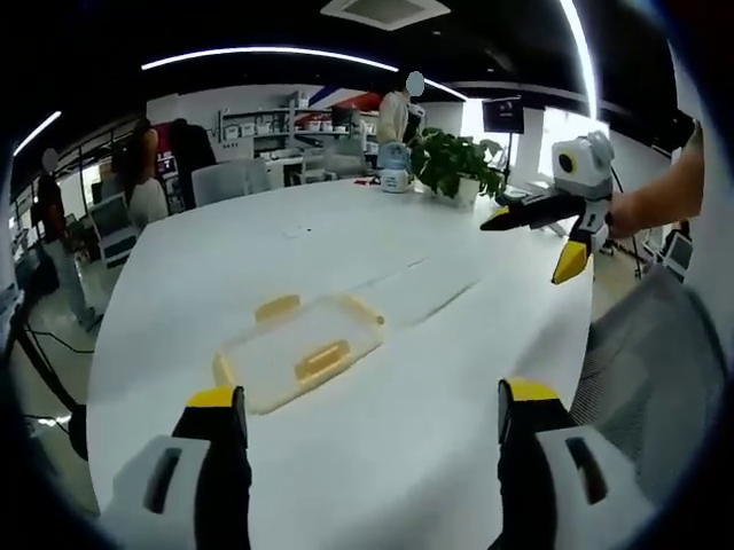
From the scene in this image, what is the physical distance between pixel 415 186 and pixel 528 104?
5.483 m

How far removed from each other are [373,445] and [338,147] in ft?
9.410

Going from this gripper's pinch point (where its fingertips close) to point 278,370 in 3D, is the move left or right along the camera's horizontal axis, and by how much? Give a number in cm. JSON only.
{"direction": "left", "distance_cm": 9.5}

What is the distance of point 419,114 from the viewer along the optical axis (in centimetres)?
133.7

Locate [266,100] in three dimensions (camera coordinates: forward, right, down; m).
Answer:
(3.477, -2.034, -3.380)

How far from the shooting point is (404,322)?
30.2 cm

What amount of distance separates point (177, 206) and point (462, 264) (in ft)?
13.692

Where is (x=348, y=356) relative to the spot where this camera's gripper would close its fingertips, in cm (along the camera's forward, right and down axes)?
(11.1, -2.1, 3.3)

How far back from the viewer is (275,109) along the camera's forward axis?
11.695 ft

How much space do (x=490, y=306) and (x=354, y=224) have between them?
1.294 feet

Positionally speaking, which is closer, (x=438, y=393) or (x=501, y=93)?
(x=438, y=393)

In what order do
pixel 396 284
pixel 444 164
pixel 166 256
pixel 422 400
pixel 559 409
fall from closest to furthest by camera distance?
1. pixel 559 409
2. pixel 422 400
3. pixel 396 284
4. pixel 166 256
5. pixel 444 164

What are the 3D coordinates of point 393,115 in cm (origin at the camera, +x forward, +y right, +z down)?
(114.2, 12.5, -89.0)

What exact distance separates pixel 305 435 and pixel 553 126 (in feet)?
20.381

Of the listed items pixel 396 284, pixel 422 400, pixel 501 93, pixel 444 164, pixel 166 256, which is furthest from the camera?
pixel 501 93

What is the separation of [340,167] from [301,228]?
216.5 cm

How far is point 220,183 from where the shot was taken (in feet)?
3.252

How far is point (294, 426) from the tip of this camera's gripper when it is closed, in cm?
11.9

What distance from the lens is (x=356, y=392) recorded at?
21.3 centimetres

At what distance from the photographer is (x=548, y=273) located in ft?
1.410

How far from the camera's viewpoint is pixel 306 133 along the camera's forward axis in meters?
4.223

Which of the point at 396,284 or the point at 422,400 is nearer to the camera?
the point at 422,400

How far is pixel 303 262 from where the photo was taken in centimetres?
42.7

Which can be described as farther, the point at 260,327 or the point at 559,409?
the point at 260,327

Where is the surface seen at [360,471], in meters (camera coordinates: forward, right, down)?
(0.145, -0.009, 0.156)

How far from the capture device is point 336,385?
8.64 inches

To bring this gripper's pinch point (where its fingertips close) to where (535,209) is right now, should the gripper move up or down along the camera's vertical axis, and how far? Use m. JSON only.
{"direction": "up", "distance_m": 0.135}
